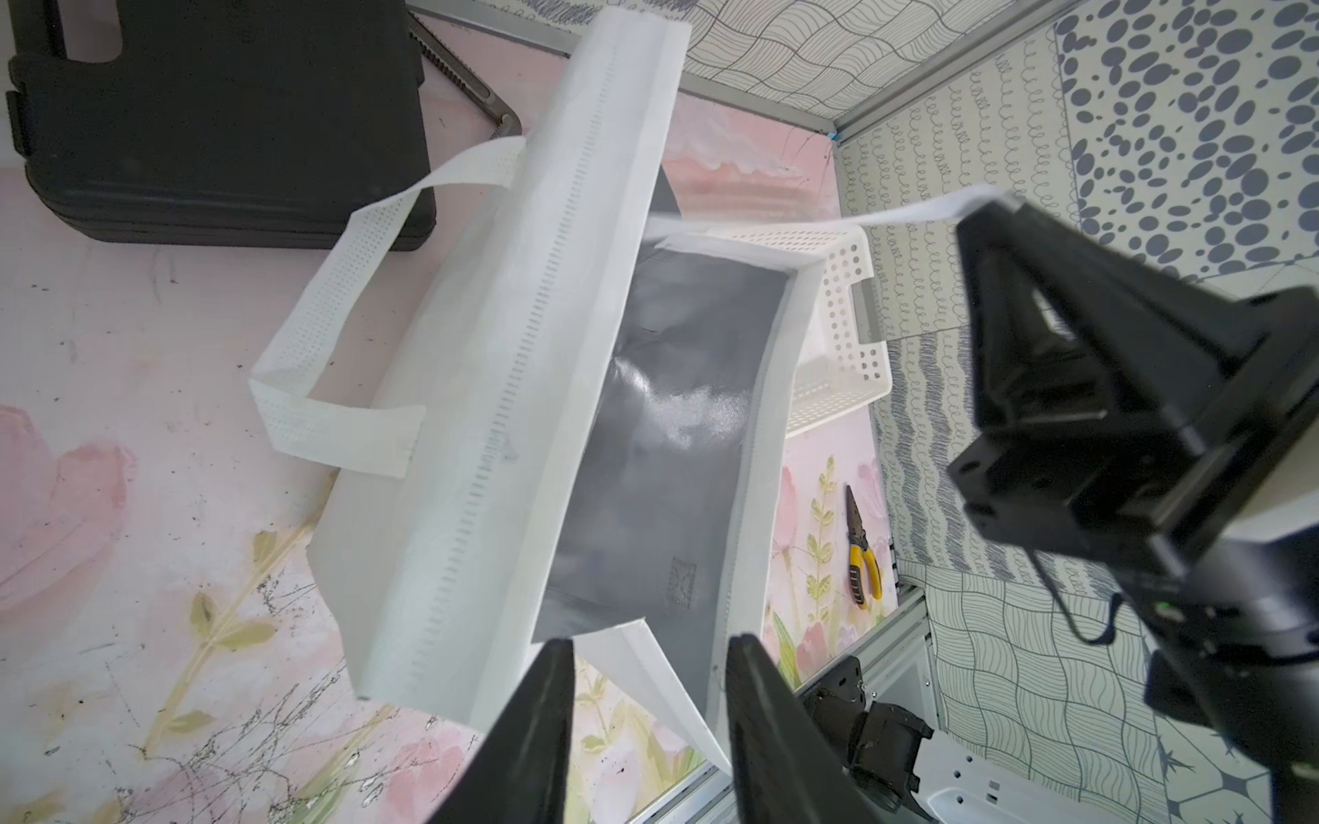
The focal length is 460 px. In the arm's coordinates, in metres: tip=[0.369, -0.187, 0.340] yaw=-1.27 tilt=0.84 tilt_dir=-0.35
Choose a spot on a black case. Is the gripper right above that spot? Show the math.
Black case: pixel (244, 127)
Spot straight below the gripper: (420, 532)
Offset right in the picture: about -0.118 m
Offset up in the picture: about 0.226 m
Picture right, in the arm's axes = (cos(yaw), sin(yaw)) = (cos(-1.27), sin(-1.27)) = (0.296, -0.955)
Picture up, in the arm's axes = (-sin(yaw), cos(yaw)) = (0.955, 0.296)
Move = offset right * picture right + offset up * picture up = -0.118 * (0.296, -0.955) + 0.226 * (0.955, 0.296) = (0.181, 0.180) m
New position = tip + move = (0.369, -0.187) + (0.181, 0.180) = (0.550, -0.007) m
Distance to move = sqrt(0.181^2 + 0.180^2) = 0.255 m
Lined up (within 0.02 m)? 0.255 >= 0.02, so no
